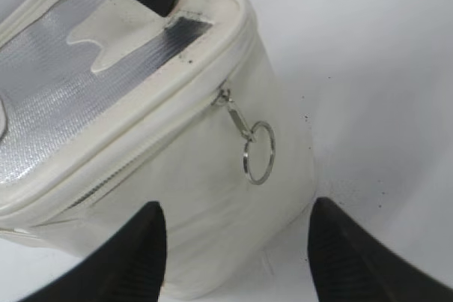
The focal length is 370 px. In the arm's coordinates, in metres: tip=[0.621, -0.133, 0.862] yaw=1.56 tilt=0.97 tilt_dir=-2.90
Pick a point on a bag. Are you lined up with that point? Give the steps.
Bag: at (133, 106)
Going straight down, the gripper lands at: (302, 286)
Offset right in the picture ≈ -0.029 m
Offset up in the picture ≈ 0.041 m
Picture right, in the arm's axes = (cos(yaw), sin(yaw)) = (cos(1.56), sin(1.56)) = (0.011, 1.000)
Picture up, in the arm's axes = (-sin(yaw), cos(yaw)) = (-1.000, 0.011)
Move = offset right * picture right + offset up * picture up = -0.029 * (0.011, 1.000) + 0.041 * (-1.000, 0.011) = (-0.041, -0.029) m
Target = tip + move = (0.621, -0.133) + (-0.041, -0.029) = (0.580, -0.162) m
Distance to move = sqrt((-0.041)^2 + (-0.029)^2) = 0.050 m
Lined up (within 0.02 m)? 0.050 >= 0.02, so no
